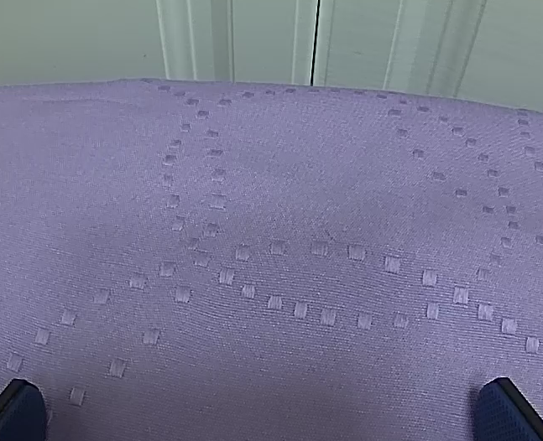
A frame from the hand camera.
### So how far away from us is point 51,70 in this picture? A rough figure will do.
Roughly 346 millimetres.

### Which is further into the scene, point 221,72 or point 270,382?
Point 221,72.

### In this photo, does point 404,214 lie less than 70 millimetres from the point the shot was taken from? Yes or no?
No.

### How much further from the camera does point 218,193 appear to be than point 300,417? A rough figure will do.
Roughly 35 millimetres.

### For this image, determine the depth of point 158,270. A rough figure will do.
Roughly 122 millimetres.

